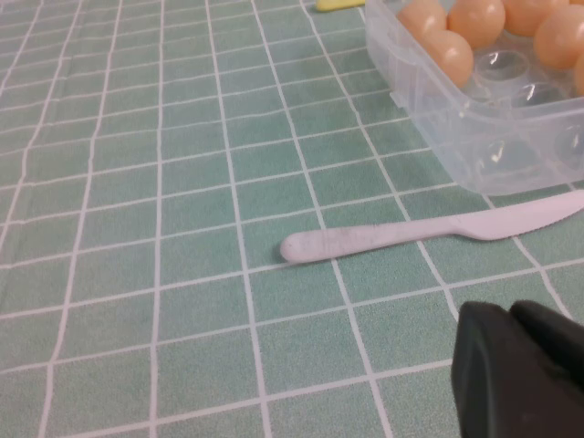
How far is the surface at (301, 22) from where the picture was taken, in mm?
In this image, the depth of the surface at (301, 22) is roughly 525 mm.
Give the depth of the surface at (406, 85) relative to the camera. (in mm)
Seen from the camera, the surface at (406, 85) lies at a depth of 367 mm.
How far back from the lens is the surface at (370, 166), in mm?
The distance from the camera to the surface at (370, 166) is 354 mm.
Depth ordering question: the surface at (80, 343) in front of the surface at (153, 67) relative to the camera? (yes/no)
yes
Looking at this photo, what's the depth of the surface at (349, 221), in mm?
The depth of the surface at (349, 221) is 319 mm.
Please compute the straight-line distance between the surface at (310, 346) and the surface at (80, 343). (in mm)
distance from the surface at (310, 346) to the surface at (80, 343) is roughly 113 mm
